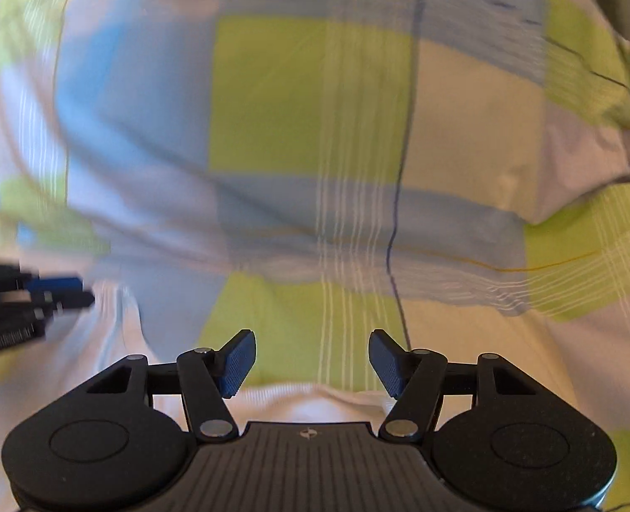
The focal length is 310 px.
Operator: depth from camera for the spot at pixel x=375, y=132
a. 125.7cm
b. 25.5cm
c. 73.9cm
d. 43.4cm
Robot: b.
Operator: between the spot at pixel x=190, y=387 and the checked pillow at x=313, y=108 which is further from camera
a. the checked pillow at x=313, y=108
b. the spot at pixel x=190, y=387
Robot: a.
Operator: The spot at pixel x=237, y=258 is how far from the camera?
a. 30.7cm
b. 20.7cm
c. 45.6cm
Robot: a.
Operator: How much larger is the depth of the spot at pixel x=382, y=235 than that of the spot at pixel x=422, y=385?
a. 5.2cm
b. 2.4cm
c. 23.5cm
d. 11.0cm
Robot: c.
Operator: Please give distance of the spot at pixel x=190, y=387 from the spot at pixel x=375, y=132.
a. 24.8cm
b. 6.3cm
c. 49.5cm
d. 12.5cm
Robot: a.
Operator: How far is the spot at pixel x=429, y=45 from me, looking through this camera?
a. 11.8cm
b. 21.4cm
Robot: b.
